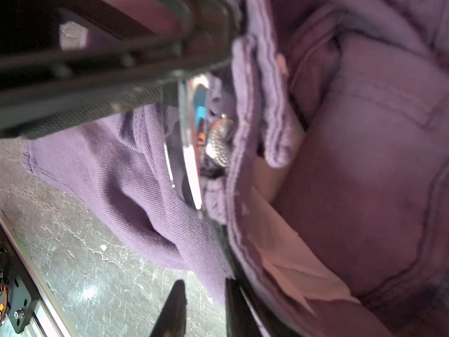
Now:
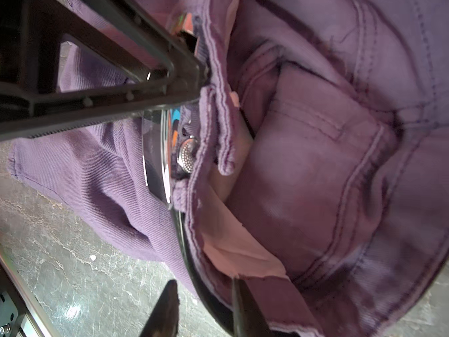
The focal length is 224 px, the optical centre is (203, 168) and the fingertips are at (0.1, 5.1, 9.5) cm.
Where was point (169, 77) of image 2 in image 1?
[185, 29]
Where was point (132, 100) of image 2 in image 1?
[132, 67]
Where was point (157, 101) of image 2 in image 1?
[169, 66]
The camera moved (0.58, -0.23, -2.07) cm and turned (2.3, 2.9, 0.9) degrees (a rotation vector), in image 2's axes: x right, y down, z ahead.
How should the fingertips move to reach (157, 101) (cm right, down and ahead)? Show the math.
Same point in image 1: (169, 66)
Lens distortion: small
Corrected for the turn = (169, 66) rotated by (-2.3, -2.9, -0.9) degrees = (156, 76)
Shift in y = 76 - 101 = -25 px
Pixels from centre = 76 - 168 = -92 px
Depth = (focal length × move down - pixels from centre × move ahead) / shift = (224 × (-0.23) - (-92) × (-2.07)) / (-25) = (-51.52 - 190.44) / (-25) = -241.96 / (-25) = 9.7 cm
Right of the camera ≈ -2.0 cm
Down from the camera ≈ -2.7 cm
Offset = (right, down, depth) - fingertips = (-2.0, -2.7, 9.7) - (0.1, 5.1, 9.5) = (-2.1, -7.8, 0.2) cm
Is that point where the fingertips would close? no
